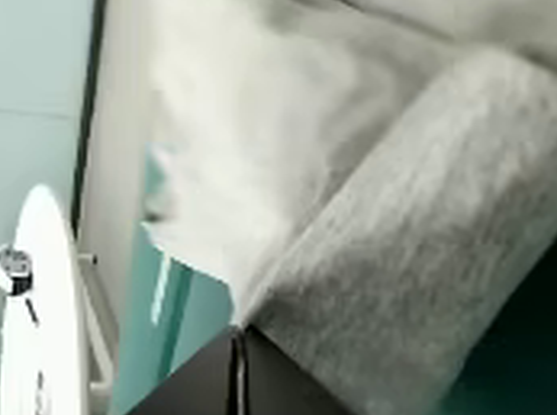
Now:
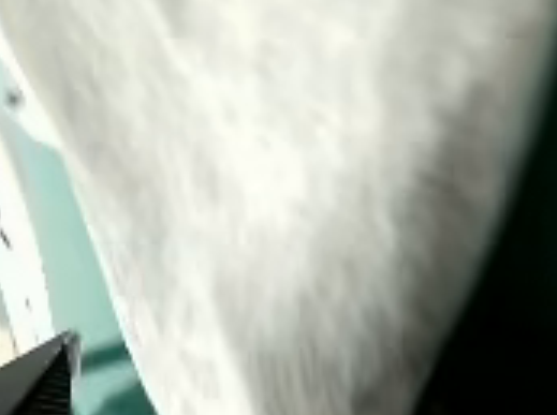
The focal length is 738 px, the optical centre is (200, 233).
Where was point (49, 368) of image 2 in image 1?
on the gripper
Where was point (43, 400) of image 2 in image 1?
on the gripper
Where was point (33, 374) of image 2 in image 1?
on the gripper
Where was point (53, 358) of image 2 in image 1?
on the gripper
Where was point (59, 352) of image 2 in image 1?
on the gripper
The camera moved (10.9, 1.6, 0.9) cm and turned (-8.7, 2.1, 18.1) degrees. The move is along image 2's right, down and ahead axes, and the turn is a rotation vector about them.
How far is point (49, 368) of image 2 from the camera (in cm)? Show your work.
Same point in image 1: it moves with the camera, so can't triangulate
Depth ≈ 14.2 cm
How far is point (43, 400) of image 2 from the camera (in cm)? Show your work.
Same point in image 1: it moves with the camera, so can't triangulate
Depth ≈ 13.9 cm
